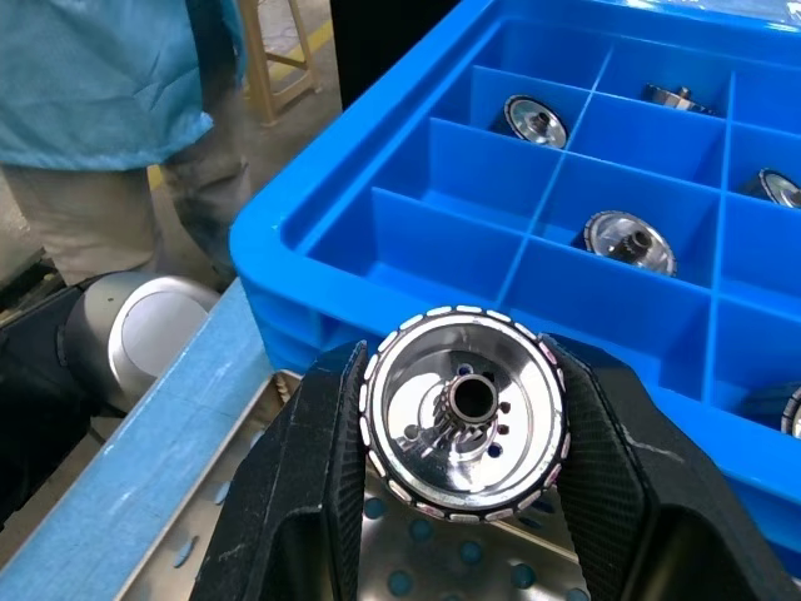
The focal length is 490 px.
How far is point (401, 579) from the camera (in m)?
0.13
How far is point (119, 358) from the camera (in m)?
0.28
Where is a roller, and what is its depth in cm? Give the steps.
Location: (466, 416)
Opposite edges: (453, 309), (474, 523)
Span in pixels = sqrt((474 - 453)^2 + (523 - 309)^2) = 215 px
Actual span: about 3.5 cm
Distance = focal length * actual span / span in pixels = 490 * 3.5 / 215 = 8.0 cm
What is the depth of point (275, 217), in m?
0.13
